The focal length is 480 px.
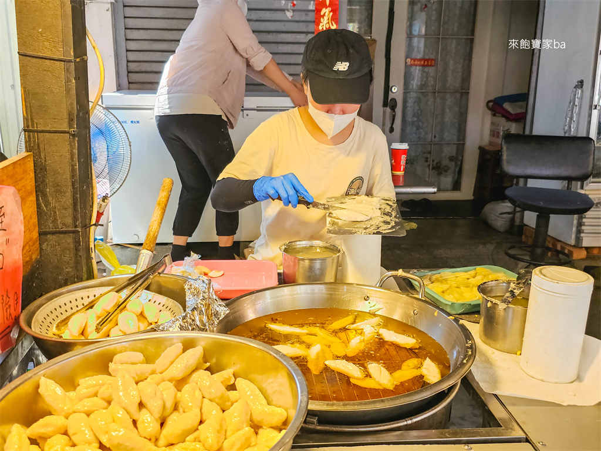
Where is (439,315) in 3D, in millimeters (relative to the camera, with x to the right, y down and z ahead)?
(354, 230, 1234)

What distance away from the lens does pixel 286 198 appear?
160 cm

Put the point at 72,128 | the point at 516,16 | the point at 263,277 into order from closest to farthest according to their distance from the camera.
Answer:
the point at 72,128 < the point at 263,277 < the point at 516,16

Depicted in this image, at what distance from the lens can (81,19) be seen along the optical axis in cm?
125

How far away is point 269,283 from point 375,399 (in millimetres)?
639

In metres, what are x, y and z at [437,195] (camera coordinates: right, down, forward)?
(1.67, -0.37, 5.92)

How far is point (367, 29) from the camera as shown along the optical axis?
17.0 feet

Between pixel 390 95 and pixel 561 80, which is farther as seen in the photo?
pixel 390 95

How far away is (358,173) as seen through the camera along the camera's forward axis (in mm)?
2074

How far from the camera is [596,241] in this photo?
14.1 ft

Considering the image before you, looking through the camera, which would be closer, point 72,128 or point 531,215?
point 72,128

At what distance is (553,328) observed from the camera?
1.12 metres

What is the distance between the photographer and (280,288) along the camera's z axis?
4.44ft

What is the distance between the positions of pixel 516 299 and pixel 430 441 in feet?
1.92

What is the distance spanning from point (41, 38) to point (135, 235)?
11.0 ft

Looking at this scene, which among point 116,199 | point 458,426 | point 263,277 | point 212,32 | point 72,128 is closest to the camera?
point 458,426

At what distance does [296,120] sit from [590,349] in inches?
52.7

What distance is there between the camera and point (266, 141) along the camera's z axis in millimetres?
1967

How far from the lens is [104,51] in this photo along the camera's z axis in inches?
171

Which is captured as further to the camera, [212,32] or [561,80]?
[561,80]

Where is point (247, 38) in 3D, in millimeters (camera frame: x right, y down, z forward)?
(-357, -1270, 3291)

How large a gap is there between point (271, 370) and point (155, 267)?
0.50 meters

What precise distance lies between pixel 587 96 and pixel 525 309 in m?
3.66
